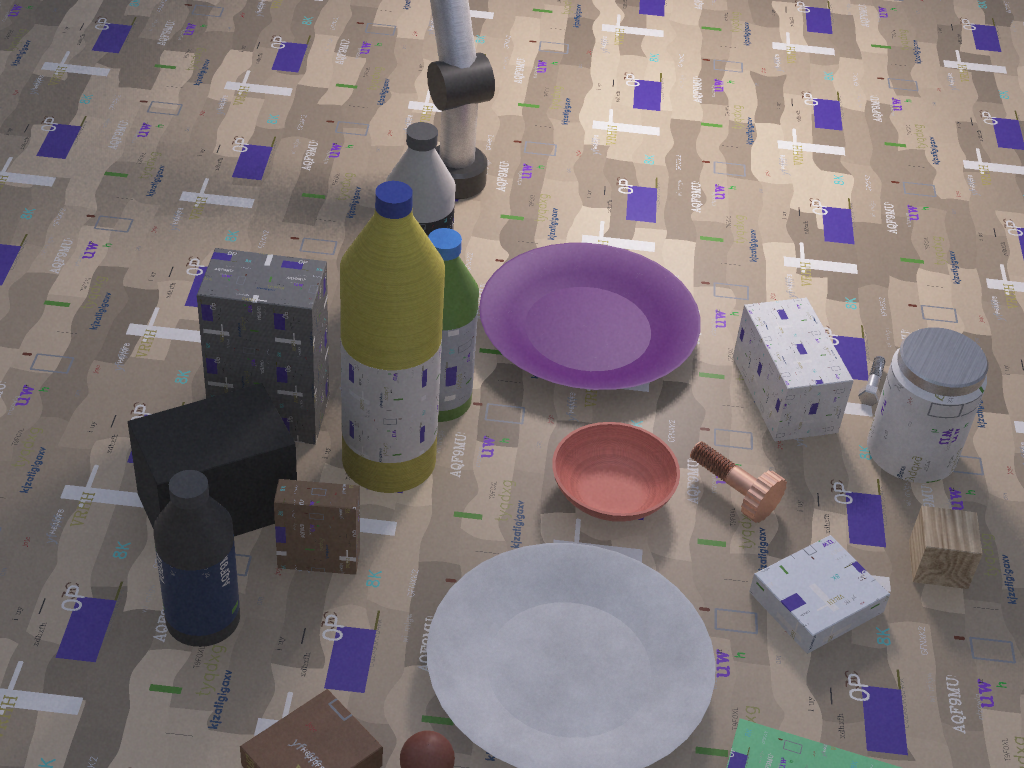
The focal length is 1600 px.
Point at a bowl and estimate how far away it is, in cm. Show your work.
Location: (615, 471)
Endpoints: (553, 472), (679, 472)
Span in pixels = 679 - 553 = 126 px
Physical span ~ 11.6 cm
Depth = focal length * physical span / span in pixels = 1600 * 11.6 / 126 = 147.3 cm
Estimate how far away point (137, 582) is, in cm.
137.4
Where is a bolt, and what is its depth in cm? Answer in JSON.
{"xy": [873, 381], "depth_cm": 159.7}
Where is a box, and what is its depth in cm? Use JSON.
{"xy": [314, 739], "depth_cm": 124.0}
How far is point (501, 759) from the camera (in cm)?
124.3
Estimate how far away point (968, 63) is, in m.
2.07
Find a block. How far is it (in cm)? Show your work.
Location: (945, 547)
Endpoints: (941, 585), (950, 509)
Span in pixels = sqrt((950 - 941)**2 + (585 - 509)**2) = 77 px
Physical span ~ 6.9 cm
Depth = focal length * physical span / span in pixels = 1600 * 6.9 / 77 = 143.4 cm
